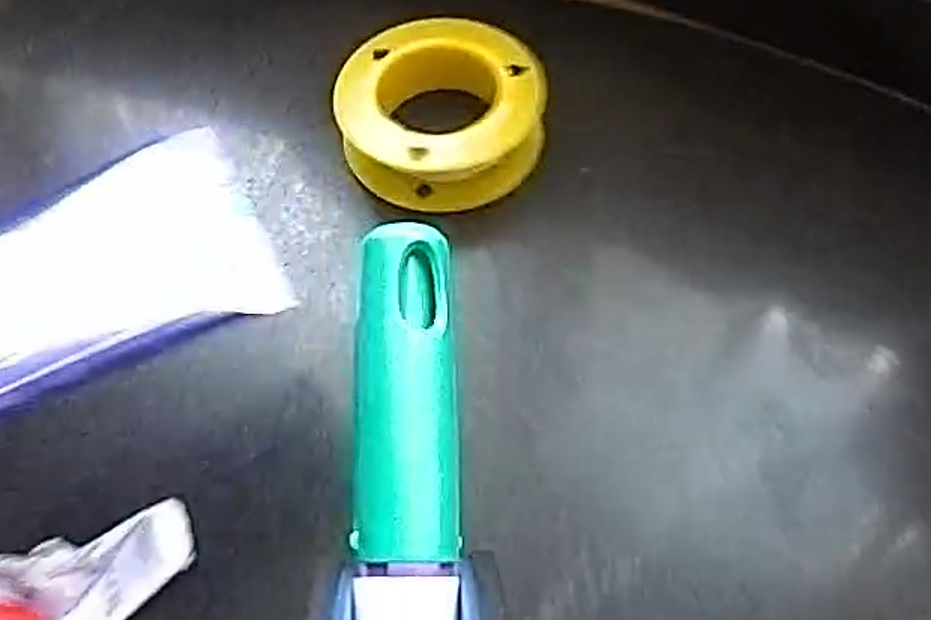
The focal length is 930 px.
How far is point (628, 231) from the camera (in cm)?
23.6
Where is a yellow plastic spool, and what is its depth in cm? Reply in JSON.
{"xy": [463, 168], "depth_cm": 23.0}
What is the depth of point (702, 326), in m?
0.221
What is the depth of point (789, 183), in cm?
23.7
